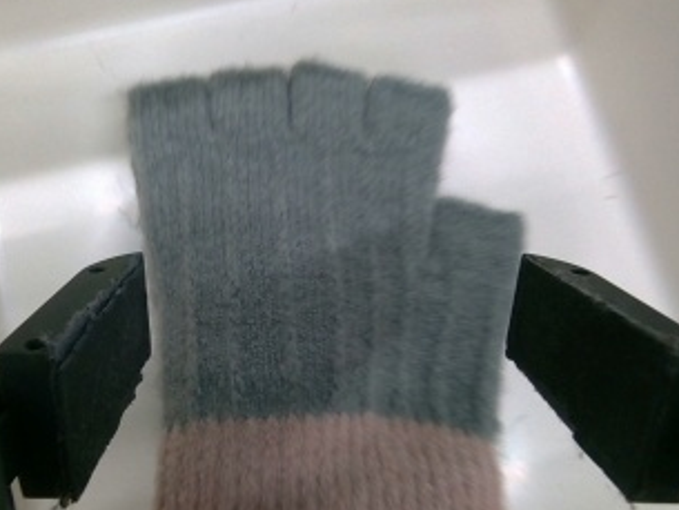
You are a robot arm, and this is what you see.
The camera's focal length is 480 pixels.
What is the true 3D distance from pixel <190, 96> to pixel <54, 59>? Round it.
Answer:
5 cm
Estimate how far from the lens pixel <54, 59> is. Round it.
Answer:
15 cm
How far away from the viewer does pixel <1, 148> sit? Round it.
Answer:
14 cm
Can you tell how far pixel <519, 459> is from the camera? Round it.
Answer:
16 cm
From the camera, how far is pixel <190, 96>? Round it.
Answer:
15 cm
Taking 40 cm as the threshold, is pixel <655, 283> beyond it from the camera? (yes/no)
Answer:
no
